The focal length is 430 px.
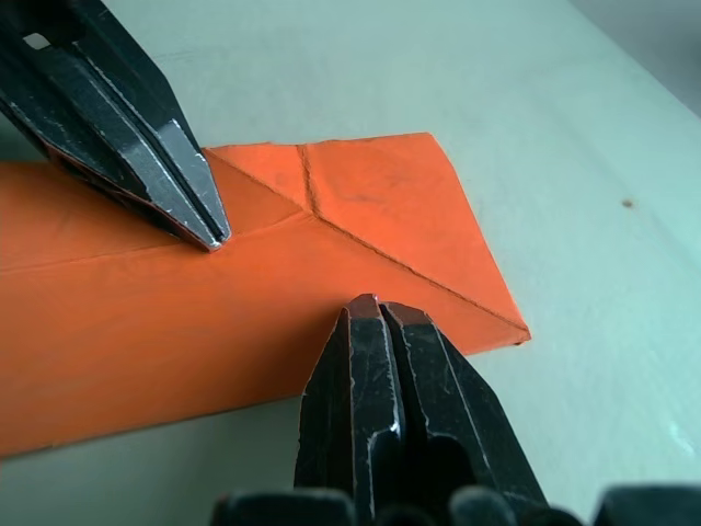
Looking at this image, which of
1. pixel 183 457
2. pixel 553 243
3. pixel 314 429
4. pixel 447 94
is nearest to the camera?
pixel 314 429

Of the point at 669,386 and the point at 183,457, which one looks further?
the point at 669,386

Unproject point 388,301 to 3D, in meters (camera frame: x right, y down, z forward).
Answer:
(0.009, 0.010, 0.100)

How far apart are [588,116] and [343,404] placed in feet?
0.497

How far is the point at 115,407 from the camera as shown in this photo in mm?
89

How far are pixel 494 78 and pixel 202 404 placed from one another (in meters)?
0.151

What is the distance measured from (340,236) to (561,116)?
10.1 centimetres

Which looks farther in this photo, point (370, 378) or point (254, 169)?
point (254, 169)

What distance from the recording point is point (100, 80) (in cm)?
9.5

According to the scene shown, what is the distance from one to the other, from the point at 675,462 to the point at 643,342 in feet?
0.097

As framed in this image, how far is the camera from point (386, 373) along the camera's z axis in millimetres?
67

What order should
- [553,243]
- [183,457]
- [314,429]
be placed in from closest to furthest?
[314,429]
[183,457]
[553,243]

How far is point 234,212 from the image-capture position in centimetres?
11.7

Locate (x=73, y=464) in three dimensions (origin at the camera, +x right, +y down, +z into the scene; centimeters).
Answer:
(-5.5, 4.0, 8.3)

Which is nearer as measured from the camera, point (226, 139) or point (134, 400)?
point (134, 400)

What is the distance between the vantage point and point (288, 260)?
0.368 ft

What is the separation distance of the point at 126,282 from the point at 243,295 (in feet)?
0.093

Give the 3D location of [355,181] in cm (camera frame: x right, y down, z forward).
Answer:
(0.1, -2.4, 12.8)

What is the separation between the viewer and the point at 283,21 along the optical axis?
0.172 metres

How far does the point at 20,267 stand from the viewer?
0.102 metres

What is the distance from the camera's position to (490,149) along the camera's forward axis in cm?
14.4

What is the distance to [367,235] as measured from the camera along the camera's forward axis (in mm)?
119
